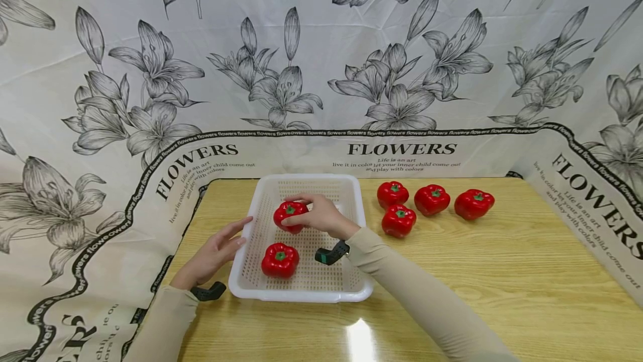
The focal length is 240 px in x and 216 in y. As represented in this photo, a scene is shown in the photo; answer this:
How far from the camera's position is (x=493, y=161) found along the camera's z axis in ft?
2.334

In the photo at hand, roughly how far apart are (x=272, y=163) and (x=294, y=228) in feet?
0.927

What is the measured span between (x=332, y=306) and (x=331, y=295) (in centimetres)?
11.4

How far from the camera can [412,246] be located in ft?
1.990

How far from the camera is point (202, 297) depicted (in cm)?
46.0

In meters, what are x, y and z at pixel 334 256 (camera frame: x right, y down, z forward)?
(0.040, 0.147, 0.423)

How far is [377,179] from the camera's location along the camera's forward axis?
77.2cm

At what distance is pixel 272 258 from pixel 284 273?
0.143 ft

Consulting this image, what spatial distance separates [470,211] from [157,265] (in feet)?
2.517

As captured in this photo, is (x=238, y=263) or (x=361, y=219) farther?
(x=361, y=219)

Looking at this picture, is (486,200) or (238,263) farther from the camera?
(486,200)

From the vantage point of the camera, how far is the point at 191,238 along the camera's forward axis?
64.7cm

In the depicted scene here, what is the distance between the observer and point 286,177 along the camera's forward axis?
67.5 cm

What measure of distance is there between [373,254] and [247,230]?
0.911 ft

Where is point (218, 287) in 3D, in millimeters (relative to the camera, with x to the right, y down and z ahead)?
(-182, 231, 471)

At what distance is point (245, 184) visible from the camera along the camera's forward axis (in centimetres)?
79.5

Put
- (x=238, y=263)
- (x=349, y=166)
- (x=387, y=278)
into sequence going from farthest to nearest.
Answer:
1. (x=349, y=166)
2. (x=238, y=263)
3. (x=387, y=278)

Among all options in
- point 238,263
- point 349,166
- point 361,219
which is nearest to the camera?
point 238,263

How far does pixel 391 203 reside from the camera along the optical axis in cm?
62.2

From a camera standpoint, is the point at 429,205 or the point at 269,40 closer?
the point at 269,40

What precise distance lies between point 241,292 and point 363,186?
0.482 metres

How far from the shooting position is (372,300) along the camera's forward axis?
0.508 meters

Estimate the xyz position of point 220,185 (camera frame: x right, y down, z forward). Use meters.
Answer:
(-0.292, 0.016, 0.778)
